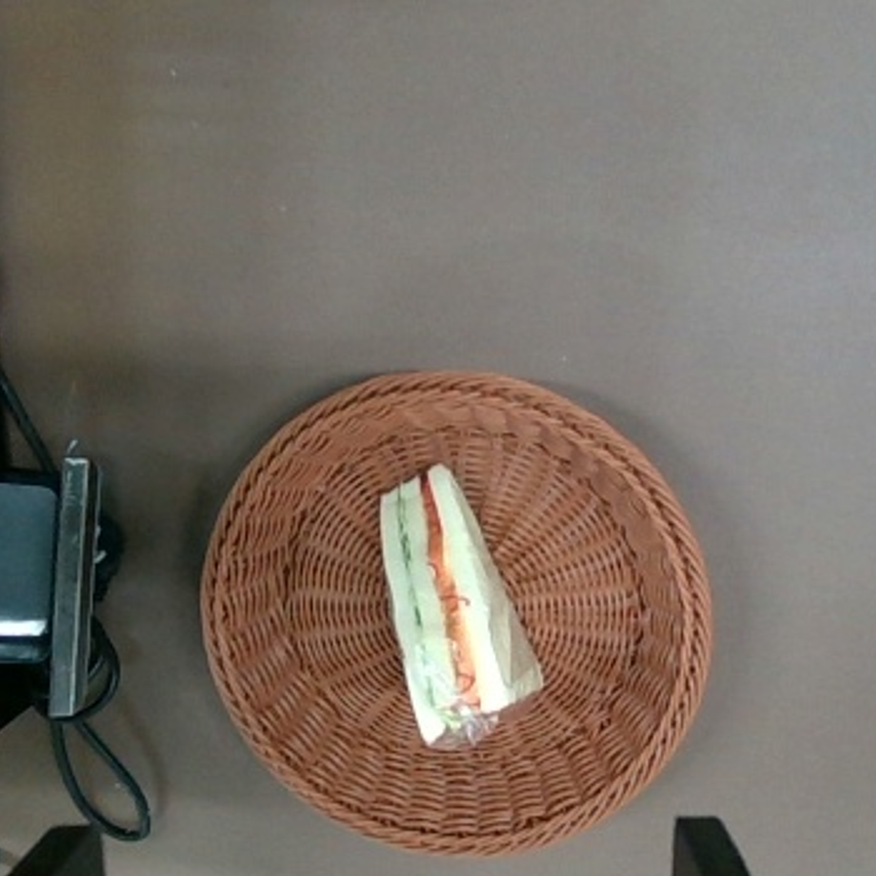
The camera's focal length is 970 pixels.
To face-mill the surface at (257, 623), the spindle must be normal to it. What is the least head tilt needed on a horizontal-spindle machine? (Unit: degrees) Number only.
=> 33
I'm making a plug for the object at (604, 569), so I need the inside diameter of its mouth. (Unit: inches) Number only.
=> 10.7
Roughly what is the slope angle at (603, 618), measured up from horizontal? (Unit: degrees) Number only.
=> 3
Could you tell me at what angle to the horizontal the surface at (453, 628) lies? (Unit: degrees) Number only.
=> 43
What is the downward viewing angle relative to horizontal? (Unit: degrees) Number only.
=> 76
